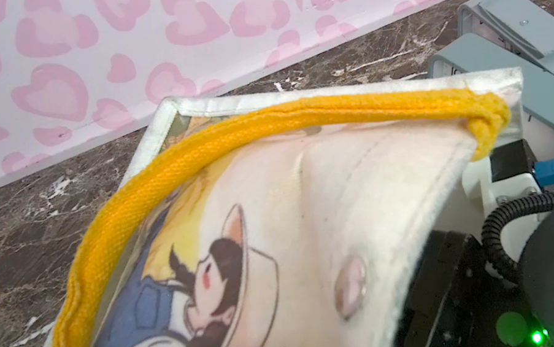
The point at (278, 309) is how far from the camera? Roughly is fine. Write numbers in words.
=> one hundred twenty-two millimetres
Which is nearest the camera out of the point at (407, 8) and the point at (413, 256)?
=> the point at (413, 256)
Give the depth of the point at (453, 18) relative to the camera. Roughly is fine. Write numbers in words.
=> four hundred ninety-four millimetres
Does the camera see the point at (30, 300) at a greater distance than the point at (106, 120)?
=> no
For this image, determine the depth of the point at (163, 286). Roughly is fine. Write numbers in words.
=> one hundred seventy-four millimetres
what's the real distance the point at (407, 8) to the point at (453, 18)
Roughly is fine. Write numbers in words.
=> seventy millimetres
